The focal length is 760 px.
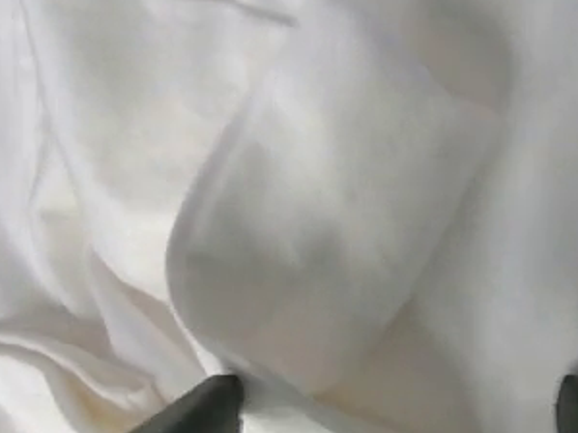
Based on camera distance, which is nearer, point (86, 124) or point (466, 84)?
point (466, 84)

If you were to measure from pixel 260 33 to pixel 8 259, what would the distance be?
0.148 m

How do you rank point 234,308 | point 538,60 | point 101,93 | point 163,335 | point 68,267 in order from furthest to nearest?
point 68,267 > point 163,335 > point 101,93 > point 234,308 > point 538,60

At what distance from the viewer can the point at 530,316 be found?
0.438 feet

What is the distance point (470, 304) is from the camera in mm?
143

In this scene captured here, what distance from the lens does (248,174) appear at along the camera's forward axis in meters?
0.148

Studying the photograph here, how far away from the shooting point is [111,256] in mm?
204

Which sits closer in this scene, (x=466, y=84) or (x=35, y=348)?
(x=466, y=84)

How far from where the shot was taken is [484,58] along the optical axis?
12.2 centimetres

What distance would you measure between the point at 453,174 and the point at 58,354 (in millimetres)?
146

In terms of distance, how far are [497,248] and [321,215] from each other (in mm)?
33

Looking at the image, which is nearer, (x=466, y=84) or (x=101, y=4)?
(x=466, y=84)

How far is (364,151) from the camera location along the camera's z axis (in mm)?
136

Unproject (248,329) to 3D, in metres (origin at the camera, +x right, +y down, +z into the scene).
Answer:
(-0.008, 0.023, 0.155)

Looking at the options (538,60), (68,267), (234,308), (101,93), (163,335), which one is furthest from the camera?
(68,267)

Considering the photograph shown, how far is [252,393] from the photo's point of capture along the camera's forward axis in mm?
158

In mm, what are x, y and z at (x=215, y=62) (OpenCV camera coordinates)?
(-14, -30, 157)

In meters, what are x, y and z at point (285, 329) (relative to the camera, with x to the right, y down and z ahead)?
(-0.001, 0.023, 0.155)

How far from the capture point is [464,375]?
0.149 meters

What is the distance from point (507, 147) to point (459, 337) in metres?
0.042

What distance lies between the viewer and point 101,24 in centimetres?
17.2

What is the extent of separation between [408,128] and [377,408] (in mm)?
63

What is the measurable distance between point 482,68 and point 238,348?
0.241 feet
